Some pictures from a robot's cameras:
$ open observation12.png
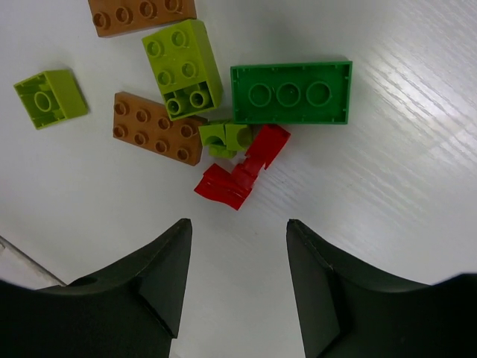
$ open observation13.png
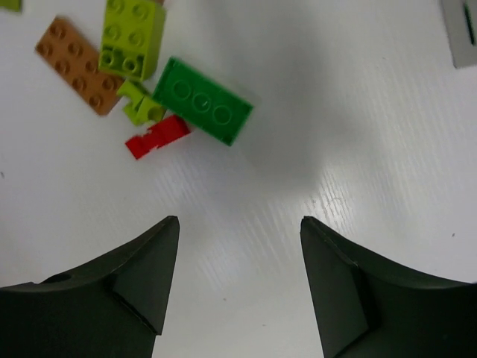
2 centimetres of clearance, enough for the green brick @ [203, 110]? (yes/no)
No

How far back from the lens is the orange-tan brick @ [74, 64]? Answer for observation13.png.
Around 20.2 centimetres

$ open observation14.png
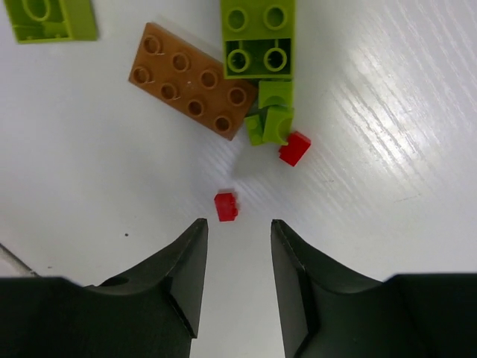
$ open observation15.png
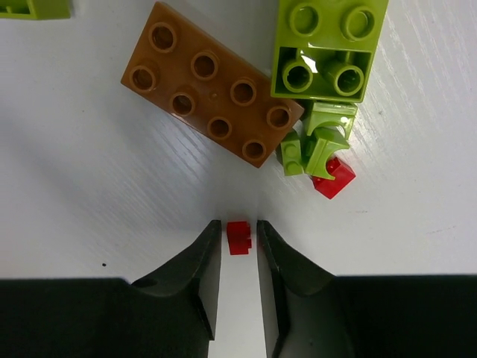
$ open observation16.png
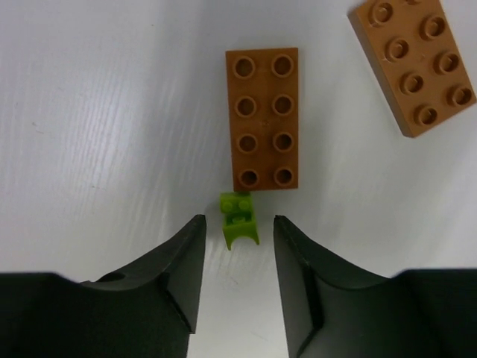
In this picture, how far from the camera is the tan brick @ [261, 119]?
Around 13.1 centimetres

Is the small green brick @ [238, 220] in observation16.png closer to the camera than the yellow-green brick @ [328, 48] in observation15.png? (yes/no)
No

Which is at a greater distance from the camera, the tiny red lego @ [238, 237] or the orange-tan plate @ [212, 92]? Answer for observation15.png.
The tiny red lego

